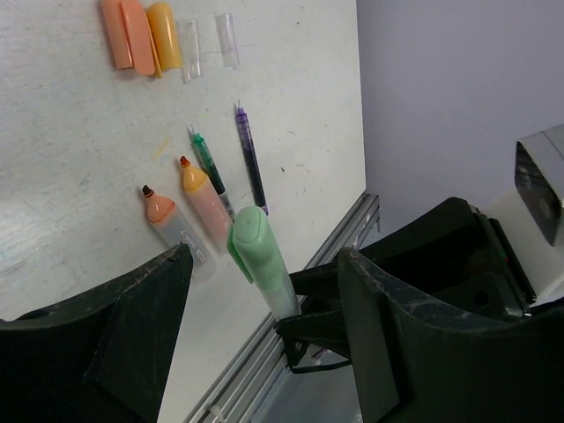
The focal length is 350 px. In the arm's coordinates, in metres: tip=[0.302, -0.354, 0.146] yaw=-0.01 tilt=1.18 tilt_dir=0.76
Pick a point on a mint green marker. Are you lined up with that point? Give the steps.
Mint green marker: at (253, 248)
Going straight down, the gripper lands at: (257, 252)
Error right in the picture ≈ -0.003 m
Error up in the picture ≈ 0.002 m
Picture right, in the arm's axes = (cos(yaw), sin(yaw)) = (cos(-0.01), sin(-0.01)) = (1.000, -0.010)
Picture up, in the arm's axes = (-sin(yaw), cos(yaw)) = (0.010, 1.000)
Move = error right * picture right + error up * picture up = -0.003 * (1.000, -0.010) + 0.002 * (0.010, 1.000) = (-0.003, 0.002) m
Goal = tip + move = (0.302, -0.354) + (-0.003, 0.002) = (0.299, -0.352) m
Length of the move = sqrt((-0.003)^2 + 0.002^2) = 0.004 m
Lined up (within 0.02 m)? 0.004 < 0.02, so yes
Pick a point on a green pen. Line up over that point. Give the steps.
Green pen: at (204, 156)
Going straight down, the gripper lands at: (257, 252)
Error right in the picture ≈ 0.097 m (measured parallel to the ground, though from here the point appears left of the landing spot)
Error up in the picture ≈ 0.039 m
Picture right, in the arm's axes = (cos(yaw), sin(yaw)) = (cos(-0.01), sin(-0.01)) = (1.000, -0.010)
Picture up, in the arm's axes = (-sin(yaw), cos(yaw)) = (0.010, 1.000)
Move = error right * picture right + error up * picture up = 0.097 * (1.000, -0.010) + 0.039 * (0.010, 1.000) = (0.097, 0.038) m
Goal = tip + move = (0.302, -0.354) + (0.097, 0.038) = (0.399, -0.316) m
Length of the move = sqrt(0.097^2 + 0.038^2) = 0.104 m
Lined up before moving (within 0.02 m)? 0.104 >= 0.02, so no
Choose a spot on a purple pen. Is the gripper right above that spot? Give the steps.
Purple pen: at (243, 128)
Going straight down, the gripper lands at: (257, 252)
Error right in the picture ≈ 0.149 m (measured parallel to the ground, though from here the point appears left of the landing spot)
Error up in the picture ≈ 0.063 m
Picture right, in the arm's axes = (cos(yaw), sin(yaw)) = (cos(-0.01), sin(-0.01)) = (1.000, -0.010)
Picture up, in the arm's axes = (-sin(yaw), cos(yaw)) = (0.010, 1.000)
Move = error right * picture right + error up * picture up = 0.149 * (1.000, -0.010) + 0.063 * (0.010, 1.000) = (0.150, 0.062) m
Goal = tip + move = (0.302, -0.354) + (0.150, 0.062) = (0.452, -0.292) m
Length of the move = sqrt(0.150^2 + 0.062^2) = 0.162 m
Lined up (within 0.02 m)? 0.162 >= 0.02, so no
